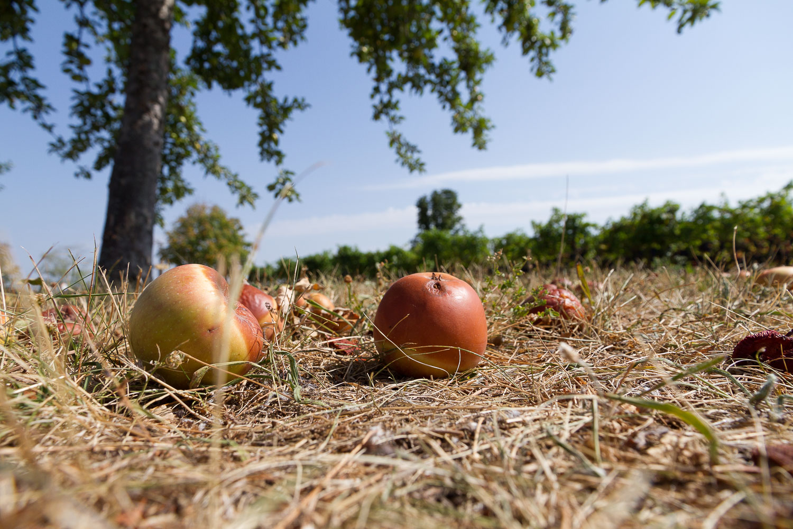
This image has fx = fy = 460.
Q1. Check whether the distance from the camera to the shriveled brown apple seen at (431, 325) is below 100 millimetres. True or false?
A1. False.

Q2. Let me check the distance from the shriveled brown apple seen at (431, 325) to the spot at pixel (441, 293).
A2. 23 millimetres.

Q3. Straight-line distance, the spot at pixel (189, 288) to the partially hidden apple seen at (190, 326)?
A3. 22 millimetres.

